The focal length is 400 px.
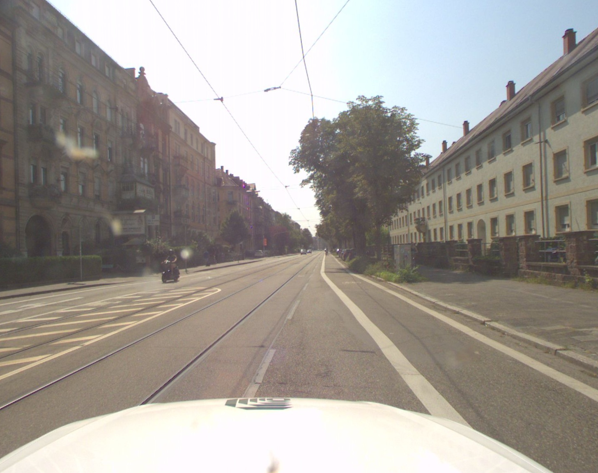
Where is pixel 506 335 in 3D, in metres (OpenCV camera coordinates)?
(3.60, 1.74, 7.53)

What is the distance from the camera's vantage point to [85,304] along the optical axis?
1145 centimetres

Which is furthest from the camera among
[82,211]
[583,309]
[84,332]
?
[82,211]

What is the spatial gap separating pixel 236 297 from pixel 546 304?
8362 millimetres

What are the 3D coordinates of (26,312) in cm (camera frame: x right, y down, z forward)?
(-756, 206, 1012)

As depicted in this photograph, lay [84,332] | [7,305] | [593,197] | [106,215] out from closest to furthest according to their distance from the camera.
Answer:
[84,332]
[7,305]
[593,197]
[106,215]

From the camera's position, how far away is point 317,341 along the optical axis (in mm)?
6437

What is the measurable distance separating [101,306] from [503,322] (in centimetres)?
1028

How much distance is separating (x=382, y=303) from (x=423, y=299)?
213 centimetres

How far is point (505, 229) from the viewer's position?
3158 centimetres

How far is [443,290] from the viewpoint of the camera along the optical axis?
44.1 ft

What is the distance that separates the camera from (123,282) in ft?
66.7

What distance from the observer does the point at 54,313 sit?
9879 millimetres

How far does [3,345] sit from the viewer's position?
632 cm

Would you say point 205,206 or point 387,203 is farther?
point 205,206

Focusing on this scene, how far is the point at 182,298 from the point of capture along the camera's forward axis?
13.1 metres

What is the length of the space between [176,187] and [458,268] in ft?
123

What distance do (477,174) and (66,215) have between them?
3375cm

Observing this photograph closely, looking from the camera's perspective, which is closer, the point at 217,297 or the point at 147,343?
the point at 147,343

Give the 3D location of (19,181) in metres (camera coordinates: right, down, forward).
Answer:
(-17.66, -3.39, 23.15)

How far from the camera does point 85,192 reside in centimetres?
3065

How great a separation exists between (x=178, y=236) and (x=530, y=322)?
38.7 m
